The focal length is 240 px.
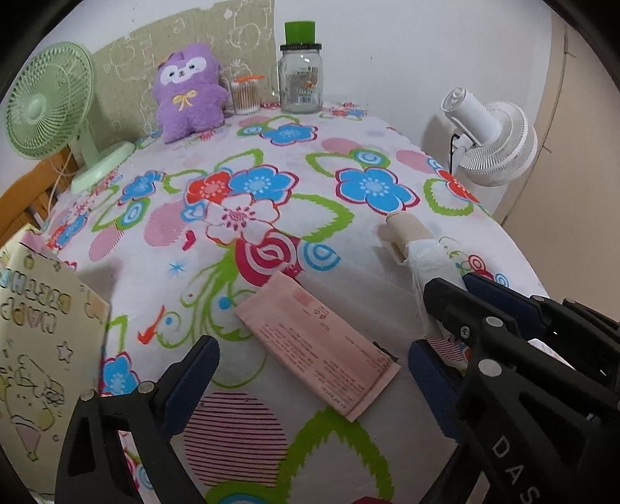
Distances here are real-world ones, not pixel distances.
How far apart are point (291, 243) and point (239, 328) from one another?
0.237 ft

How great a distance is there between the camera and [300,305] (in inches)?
5.30

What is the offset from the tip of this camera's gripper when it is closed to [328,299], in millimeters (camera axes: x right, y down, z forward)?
(10, -17, 14)

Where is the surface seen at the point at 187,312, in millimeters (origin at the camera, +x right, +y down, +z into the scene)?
(-82, 27, 139)

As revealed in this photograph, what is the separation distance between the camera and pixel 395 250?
6.20 inches

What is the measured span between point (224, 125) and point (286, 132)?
0.465 feet

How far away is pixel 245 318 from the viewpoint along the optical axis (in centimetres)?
13.3

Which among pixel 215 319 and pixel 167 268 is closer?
pixel 215 319

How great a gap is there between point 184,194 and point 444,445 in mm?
301

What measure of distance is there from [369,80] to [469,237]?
51.7cm

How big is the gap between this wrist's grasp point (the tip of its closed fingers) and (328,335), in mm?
11

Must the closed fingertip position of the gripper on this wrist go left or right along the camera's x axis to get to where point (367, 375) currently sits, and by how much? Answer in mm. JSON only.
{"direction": "right", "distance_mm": 28}

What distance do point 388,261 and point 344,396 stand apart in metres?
0.096

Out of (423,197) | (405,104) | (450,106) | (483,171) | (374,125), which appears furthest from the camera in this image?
(405,104)

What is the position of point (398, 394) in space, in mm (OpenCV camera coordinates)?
(46, 66, 110)

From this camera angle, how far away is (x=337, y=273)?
0.156 metres

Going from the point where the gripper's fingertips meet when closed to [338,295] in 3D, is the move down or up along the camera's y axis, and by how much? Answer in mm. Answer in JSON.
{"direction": "up", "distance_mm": 20}

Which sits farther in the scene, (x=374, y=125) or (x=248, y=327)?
(x=374, y=125)

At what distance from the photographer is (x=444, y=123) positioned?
1.868ft

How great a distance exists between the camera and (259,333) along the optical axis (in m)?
0.125

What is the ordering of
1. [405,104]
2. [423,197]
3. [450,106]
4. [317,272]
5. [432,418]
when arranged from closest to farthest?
1. [432,418]
2. [317,272]
3. [423,197]
4. [450,106]
5. [405,104]

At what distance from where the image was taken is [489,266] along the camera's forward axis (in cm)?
16.0

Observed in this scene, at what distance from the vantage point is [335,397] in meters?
0.106

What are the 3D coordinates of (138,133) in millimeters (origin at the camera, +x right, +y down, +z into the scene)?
(-414, -328, 381)

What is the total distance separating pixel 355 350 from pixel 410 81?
687mm

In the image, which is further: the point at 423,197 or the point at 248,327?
the point at 423,197

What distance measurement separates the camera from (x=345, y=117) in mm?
358
